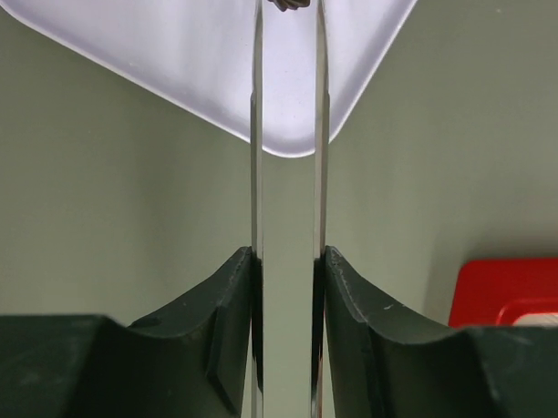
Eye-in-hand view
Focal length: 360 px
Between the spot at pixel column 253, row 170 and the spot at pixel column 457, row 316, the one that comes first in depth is the spot at pixel column 253, row 170.
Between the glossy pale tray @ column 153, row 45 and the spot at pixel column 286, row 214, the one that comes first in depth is the glossy pale tray @ column 153, row 45.
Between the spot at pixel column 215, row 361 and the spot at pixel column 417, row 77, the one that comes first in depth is the spot at pixel column 215, row 361.
